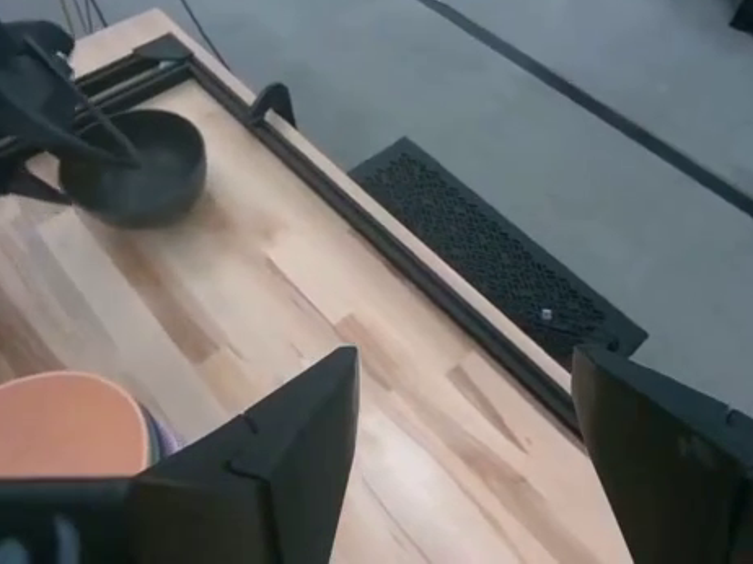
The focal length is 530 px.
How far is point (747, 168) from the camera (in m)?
1.892
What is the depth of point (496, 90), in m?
2.096
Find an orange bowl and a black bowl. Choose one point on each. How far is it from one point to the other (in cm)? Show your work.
Orange bowl: pixel (57, 424), depth ≈ 36.5 cm
Black bowl: pixel (140, 196), depth ≈ 58.2 cm
Difference in the image plane ≈ 19.8 cm
Depth difference = 58.2 − 36.5 = 21.7 cm
Distance = √(difference in the image plane² + depth difference²) = √(19.8² + 21.7²) = 29.4 cm
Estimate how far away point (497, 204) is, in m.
1.785
